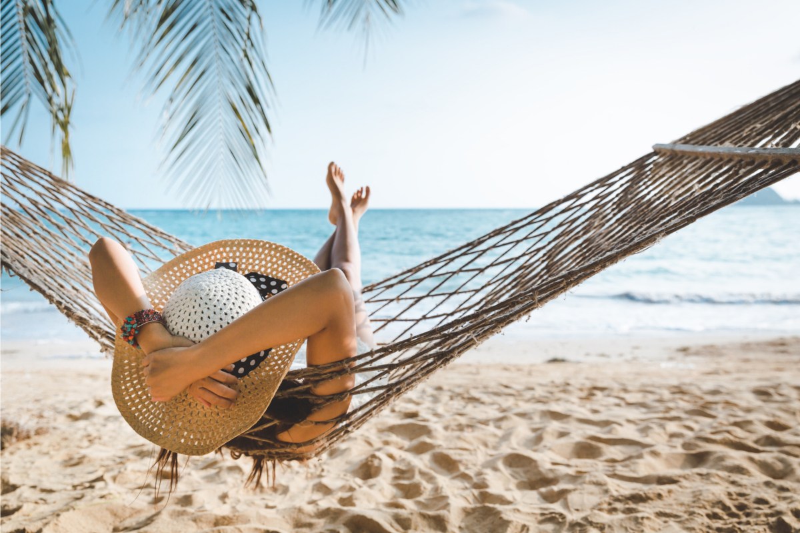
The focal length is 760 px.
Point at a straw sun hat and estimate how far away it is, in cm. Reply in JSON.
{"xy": [199, 316], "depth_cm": 138.6}
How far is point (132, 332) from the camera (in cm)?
139.6
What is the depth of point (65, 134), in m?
1.878
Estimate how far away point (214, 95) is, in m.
1.288
